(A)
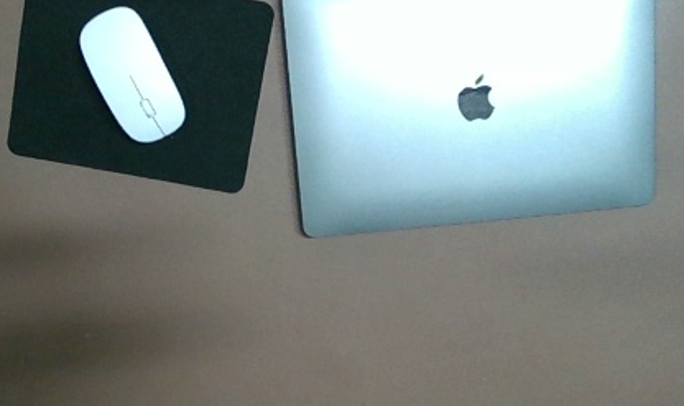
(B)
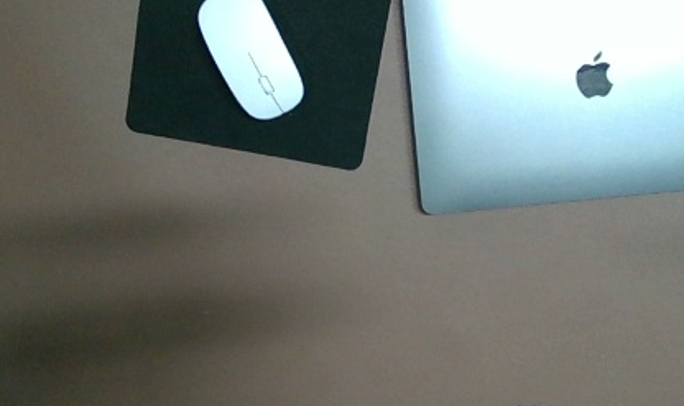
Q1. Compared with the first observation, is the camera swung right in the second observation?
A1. no

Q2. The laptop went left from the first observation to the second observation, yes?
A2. no

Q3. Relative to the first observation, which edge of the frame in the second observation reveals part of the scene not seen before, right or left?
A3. left

